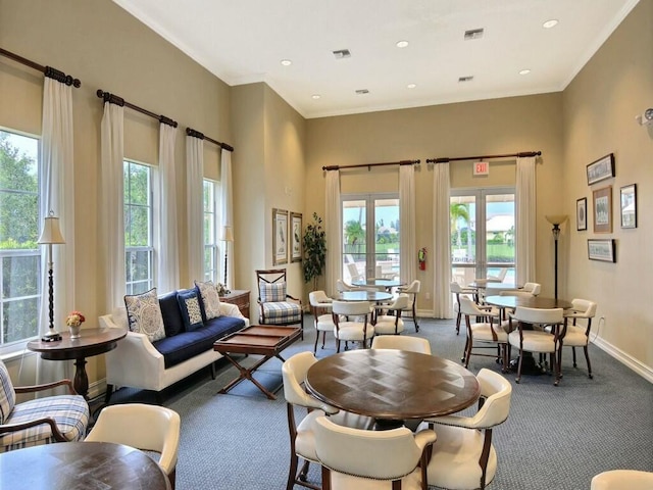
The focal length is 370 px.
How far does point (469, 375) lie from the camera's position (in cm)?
226

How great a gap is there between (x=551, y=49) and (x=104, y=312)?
703cm

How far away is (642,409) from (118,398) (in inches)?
200

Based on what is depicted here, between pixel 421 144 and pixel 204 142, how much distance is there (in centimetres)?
434

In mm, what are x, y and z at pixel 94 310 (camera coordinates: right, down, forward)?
(-2430, 689, 3867)

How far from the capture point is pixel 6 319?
319 cm

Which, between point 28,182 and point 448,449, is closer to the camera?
point 448,449

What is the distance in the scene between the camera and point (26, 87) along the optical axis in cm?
327

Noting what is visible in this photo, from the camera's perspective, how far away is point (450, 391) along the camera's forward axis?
1.99 meters

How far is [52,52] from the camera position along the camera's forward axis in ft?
11.5

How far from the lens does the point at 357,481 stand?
5.64ft

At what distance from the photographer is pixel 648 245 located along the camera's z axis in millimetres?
4176

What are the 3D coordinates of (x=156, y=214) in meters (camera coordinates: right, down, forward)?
(-2.23, -0.39, 4.84)

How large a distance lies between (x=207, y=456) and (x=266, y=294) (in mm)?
3651

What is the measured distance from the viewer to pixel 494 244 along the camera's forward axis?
7.35 metres

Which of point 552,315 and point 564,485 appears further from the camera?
point 552,315

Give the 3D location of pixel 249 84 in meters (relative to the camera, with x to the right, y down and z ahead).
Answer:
(-1.35, -2.81, 6.46)

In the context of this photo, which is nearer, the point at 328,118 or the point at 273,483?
the point at 273,483

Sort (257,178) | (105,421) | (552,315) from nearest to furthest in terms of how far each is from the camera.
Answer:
(105,421) < (552,315) < (257,178)

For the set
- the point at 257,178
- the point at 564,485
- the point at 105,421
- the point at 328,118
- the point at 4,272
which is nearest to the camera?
the point at 105,421

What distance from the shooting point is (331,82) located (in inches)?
264

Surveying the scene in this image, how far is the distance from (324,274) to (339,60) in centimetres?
427

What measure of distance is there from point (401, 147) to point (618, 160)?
12.6ft
